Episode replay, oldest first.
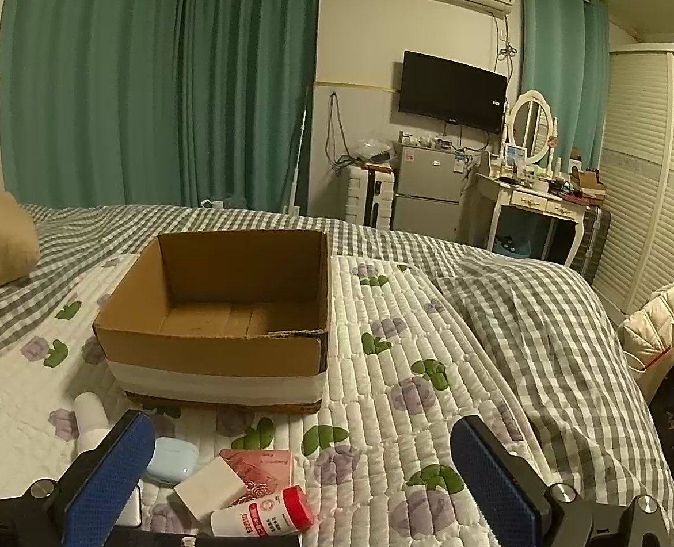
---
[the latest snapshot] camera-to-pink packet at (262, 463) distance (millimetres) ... 276
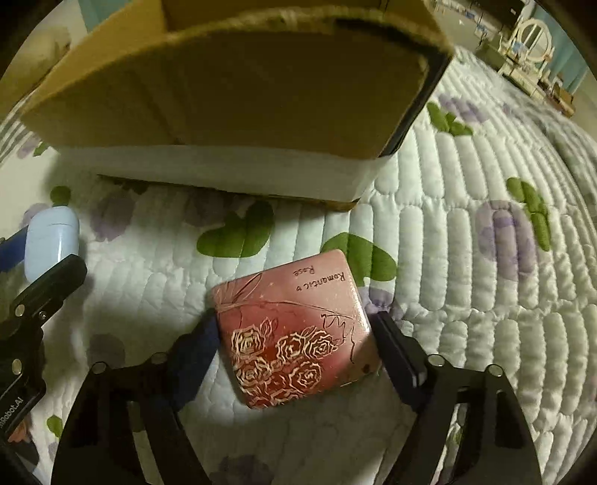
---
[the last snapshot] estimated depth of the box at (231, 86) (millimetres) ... 53
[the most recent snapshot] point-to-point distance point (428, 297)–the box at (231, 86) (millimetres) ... 120
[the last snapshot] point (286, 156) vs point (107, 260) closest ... point (286, 156)
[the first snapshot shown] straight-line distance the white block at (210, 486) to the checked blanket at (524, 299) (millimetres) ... 369
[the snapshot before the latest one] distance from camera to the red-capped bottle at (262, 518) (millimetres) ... 209
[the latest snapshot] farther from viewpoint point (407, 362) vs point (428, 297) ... point (428, 297)
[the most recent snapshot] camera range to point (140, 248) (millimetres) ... 121
